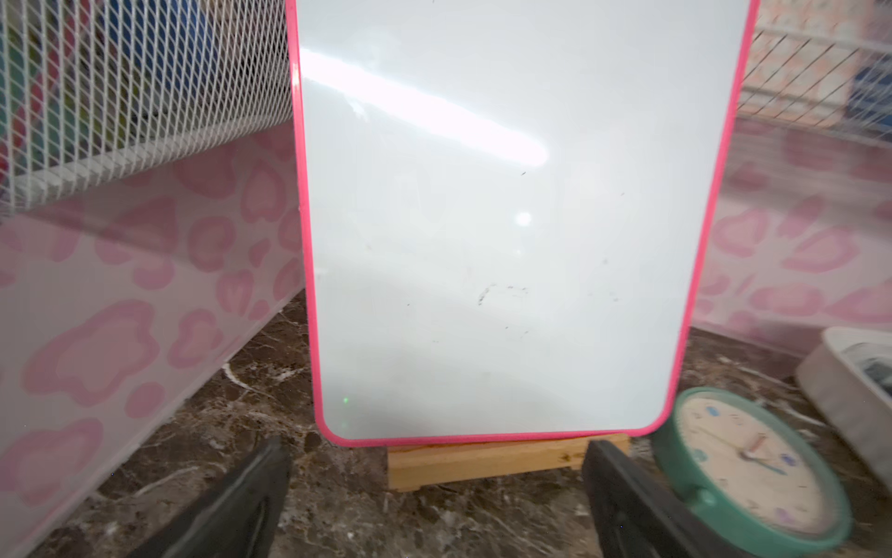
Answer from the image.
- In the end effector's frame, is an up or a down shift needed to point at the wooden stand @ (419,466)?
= down
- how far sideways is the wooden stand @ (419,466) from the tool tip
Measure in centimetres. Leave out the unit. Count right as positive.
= -1.1
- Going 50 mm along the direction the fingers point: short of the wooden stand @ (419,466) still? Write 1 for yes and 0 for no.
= 1
